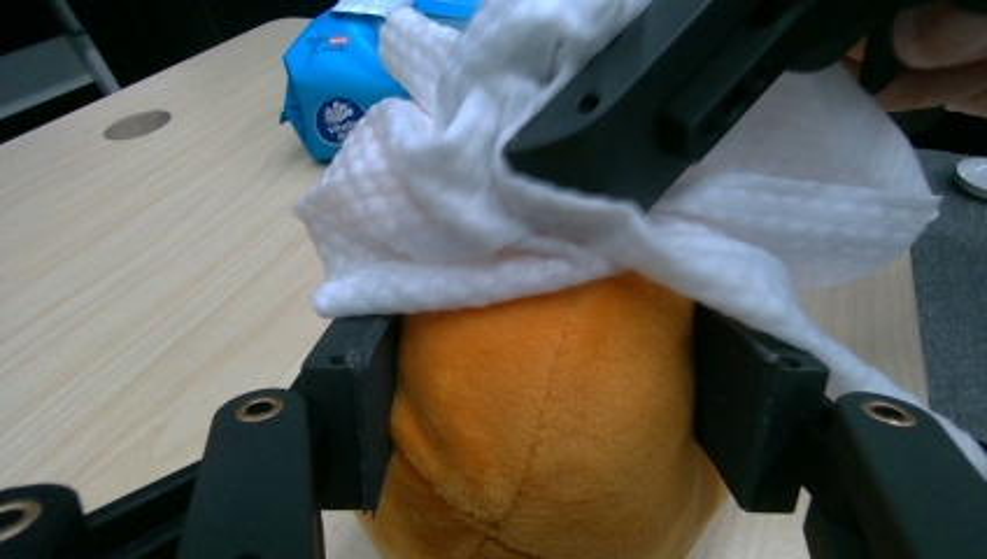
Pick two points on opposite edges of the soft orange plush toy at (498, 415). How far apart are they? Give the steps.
Actual size ≈ 5.0 cm
Edges: (392, 415), (692, 415)
Size in the image = 692 - 392 = 300 px
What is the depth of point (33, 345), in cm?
23.3
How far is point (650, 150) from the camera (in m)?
0.070
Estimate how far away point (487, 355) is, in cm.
7.6
